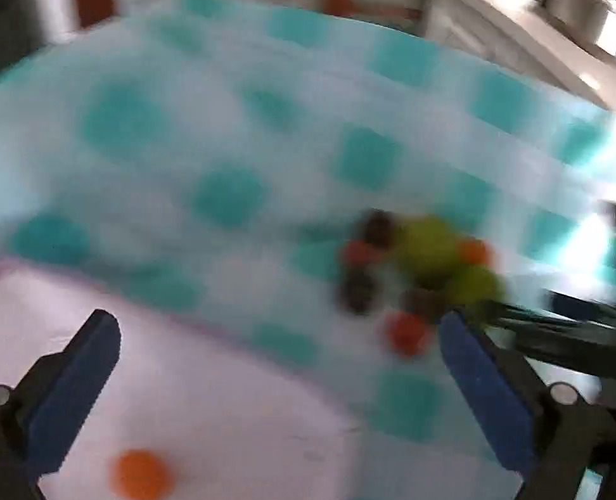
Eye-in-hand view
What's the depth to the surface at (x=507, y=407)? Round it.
3 inches.
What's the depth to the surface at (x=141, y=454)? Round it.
10 inches.
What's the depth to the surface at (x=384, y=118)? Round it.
14 inches.
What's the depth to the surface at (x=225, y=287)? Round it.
14 inches.
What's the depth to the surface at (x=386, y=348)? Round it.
13 inches.
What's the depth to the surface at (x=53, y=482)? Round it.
9 inches.
